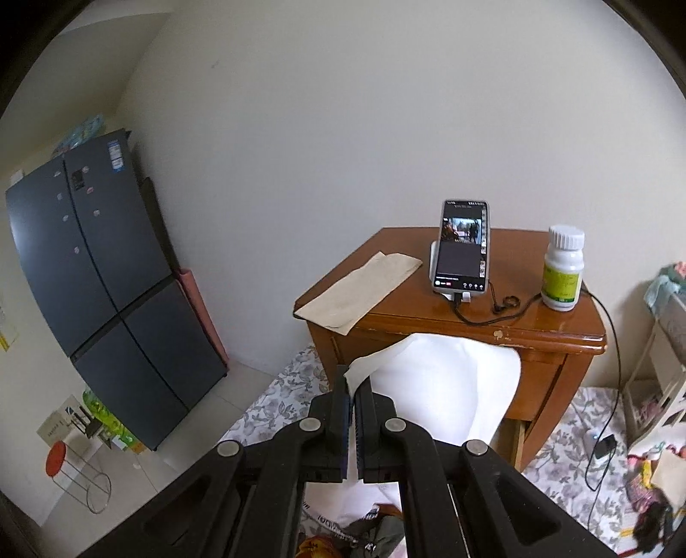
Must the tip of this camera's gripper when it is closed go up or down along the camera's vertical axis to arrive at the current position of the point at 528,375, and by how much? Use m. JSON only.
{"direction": "down", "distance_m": 0.075}

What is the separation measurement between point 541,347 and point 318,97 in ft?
2.62

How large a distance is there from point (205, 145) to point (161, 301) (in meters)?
0.88

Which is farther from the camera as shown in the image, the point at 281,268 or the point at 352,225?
the point at 281,268

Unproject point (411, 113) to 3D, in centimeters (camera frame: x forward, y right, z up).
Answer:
(52.7, 16.1, 47.4)

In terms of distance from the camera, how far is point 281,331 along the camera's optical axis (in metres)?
1.30

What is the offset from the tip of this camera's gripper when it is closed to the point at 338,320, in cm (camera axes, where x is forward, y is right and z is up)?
(24.1, -1.4, 1.0)

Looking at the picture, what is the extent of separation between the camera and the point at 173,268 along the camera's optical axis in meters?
1.42

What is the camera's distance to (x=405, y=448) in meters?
0.07

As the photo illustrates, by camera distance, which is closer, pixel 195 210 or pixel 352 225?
pixel 352 225

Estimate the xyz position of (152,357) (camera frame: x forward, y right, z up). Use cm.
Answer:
(117.3, -110.6, -31.7)

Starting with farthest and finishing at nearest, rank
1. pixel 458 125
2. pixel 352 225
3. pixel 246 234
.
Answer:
pixel 246 234 > pixel 352 225 > pixel 458 125

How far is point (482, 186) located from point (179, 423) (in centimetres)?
195.8

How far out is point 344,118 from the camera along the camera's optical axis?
607 mm

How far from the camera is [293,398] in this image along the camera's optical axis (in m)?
0.80

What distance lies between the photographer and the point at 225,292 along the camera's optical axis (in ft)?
4.46

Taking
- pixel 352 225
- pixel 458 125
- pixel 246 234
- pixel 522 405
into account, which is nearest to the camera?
pixel 522 405

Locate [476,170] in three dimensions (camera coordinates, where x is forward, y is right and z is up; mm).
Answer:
(539, 318, 324)

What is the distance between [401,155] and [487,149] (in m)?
0.23

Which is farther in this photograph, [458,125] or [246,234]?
[246,234]

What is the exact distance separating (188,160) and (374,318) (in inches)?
47.67

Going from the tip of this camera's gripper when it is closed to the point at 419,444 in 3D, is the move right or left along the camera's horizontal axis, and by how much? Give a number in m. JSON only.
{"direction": "right", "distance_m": 0.020}

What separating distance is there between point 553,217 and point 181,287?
5.836ft

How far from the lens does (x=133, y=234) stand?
39.67 inches

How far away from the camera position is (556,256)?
23.9 cm

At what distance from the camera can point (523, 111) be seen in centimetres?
39.2

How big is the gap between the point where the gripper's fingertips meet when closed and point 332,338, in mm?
356
